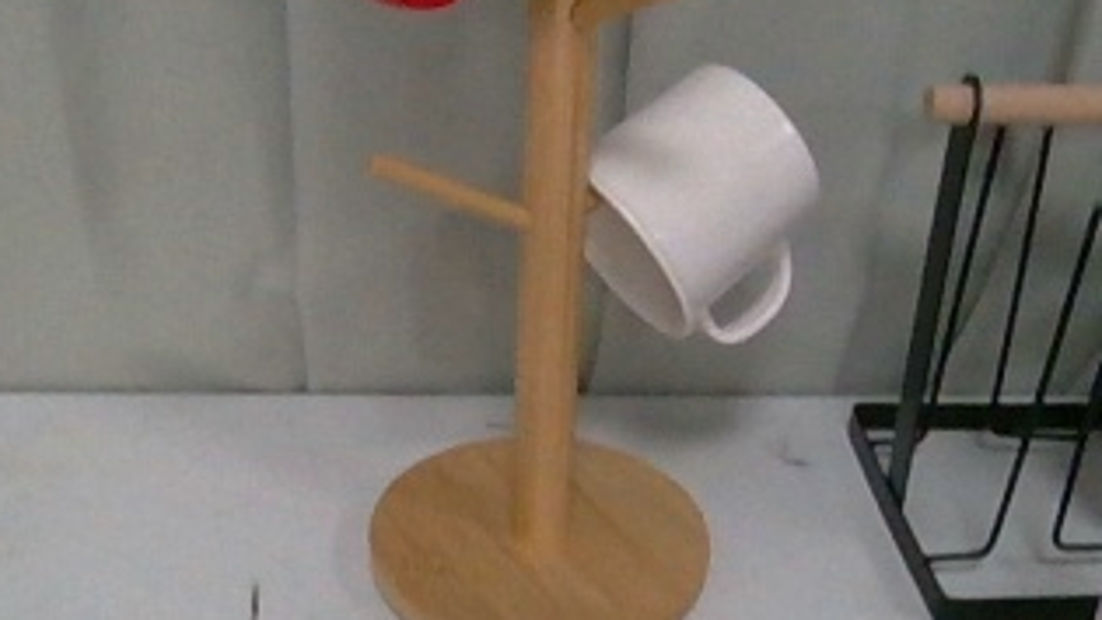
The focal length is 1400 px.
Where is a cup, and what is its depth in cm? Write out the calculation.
Pixel: (708, 180)
Edge pixels: (619, 297), (792, 124)
Size in pixels = √((792 - 619)² + (297 - 124)²) = 245 px
Real size ≈ 8.4 cm
Distance = focal length × real size / size in pixels = 1400 × 8.4 / 245 = 48.0 cm
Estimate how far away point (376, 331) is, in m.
0.60
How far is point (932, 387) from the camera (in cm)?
60.3
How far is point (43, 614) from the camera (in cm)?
50.1
